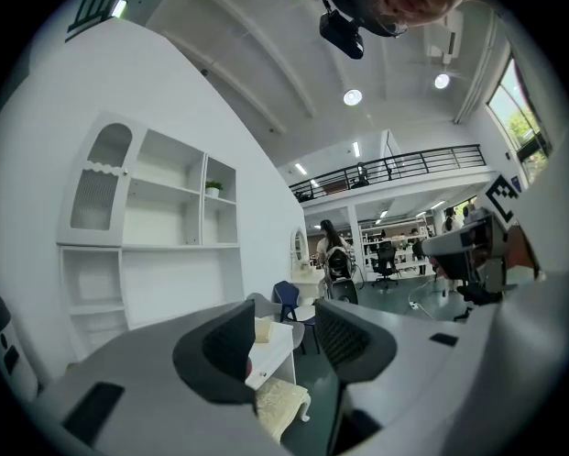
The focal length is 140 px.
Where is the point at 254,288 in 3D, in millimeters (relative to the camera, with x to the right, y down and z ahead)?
(-313, 626, 1348)

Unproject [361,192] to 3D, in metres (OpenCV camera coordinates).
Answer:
(2.333, -1.098, 3.847)

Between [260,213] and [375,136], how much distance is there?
18.847 feet

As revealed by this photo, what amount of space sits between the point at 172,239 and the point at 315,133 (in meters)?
5.708

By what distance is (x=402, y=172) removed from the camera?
11.172 ft

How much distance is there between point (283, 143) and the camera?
5248 millimetres

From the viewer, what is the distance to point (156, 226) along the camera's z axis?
699mm

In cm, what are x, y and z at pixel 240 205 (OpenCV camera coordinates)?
(-45.6, -23.0, 139.8)

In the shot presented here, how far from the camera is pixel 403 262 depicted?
3.343 metres

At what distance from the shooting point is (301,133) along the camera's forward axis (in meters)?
4.862

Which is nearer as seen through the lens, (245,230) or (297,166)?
(245,230)

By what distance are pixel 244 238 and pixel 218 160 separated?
0.757 meters

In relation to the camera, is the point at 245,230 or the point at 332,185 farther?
the point at 332,185

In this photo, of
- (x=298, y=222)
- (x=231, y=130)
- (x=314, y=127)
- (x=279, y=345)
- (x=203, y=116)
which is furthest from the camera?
(x=314, y=127)

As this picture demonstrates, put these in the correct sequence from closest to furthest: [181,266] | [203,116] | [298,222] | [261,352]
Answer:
[261,352] < [181,266] < [203,116] < [298,222]

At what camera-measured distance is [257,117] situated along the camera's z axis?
4.476m

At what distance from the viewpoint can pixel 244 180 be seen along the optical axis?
151.3 cm

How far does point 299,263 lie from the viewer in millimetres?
2183

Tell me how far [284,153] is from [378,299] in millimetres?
5791

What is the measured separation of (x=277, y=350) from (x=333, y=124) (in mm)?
6142

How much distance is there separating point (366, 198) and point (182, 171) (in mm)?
4407

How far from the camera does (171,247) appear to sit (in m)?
0.586

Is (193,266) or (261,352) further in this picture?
(193,266)
